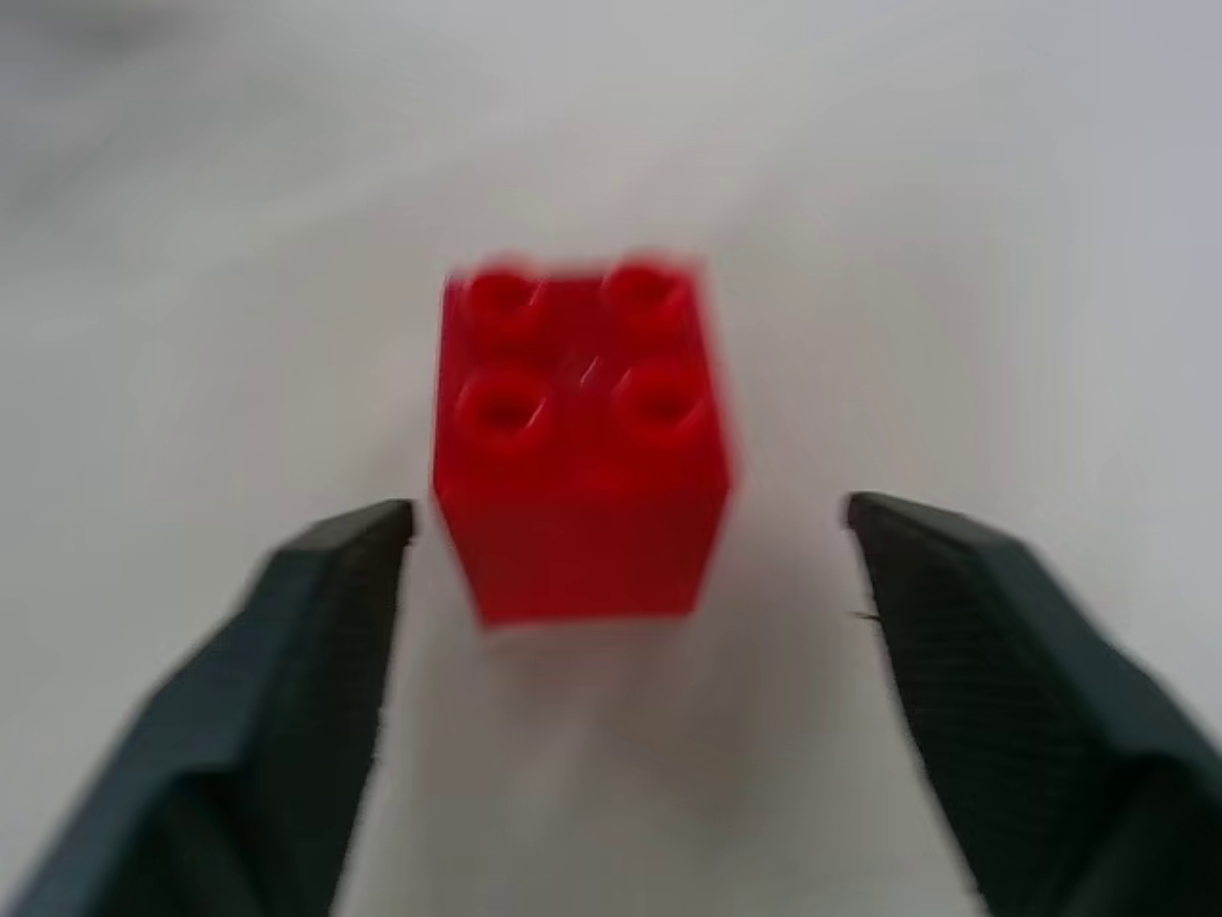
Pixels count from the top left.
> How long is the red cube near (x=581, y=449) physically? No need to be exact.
roughly 2 in
